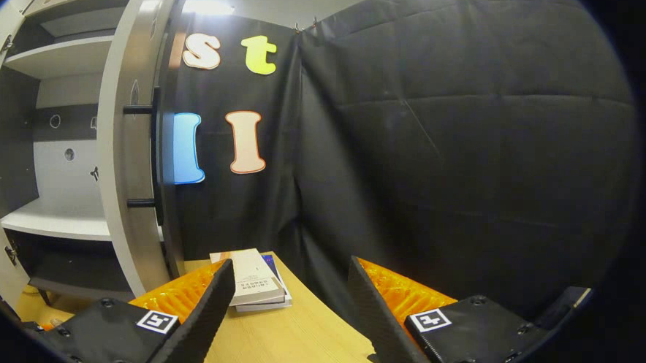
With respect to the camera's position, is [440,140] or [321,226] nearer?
[440,140]

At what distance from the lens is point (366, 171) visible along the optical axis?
0.824 meters

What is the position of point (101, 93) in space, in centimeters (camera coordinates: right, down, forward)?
(-16.1, -7.1, 10.2)

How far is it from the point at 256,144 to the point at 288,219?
42.2 cm

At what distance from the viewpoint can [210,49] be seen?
80.7 cm

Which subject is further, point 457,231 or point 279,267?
point 279,267

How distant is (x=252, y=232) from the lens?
1.000 meters

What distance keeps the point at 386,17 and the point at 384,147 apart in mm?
583

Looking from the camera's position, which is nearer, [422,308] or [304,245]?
[422,308]

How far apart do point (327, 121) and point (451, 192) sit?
0.608 m

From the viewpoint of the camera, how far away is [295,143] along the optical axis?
43.07 inches

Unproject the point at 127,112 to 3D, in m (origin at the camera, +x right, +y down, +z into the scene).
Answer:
(-0.168, -0.065, 0.142)

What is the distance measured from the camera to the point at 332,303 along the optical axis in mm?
933

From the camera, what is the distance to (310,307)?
2.044ft

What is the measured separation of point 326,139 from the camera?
38.28 inches

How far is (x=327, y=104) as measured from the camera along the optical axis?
0.950 m

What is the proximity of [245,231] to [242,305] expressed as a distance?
467 mm

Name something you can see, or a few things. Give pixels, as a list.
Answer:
- wooden table (275, 348)
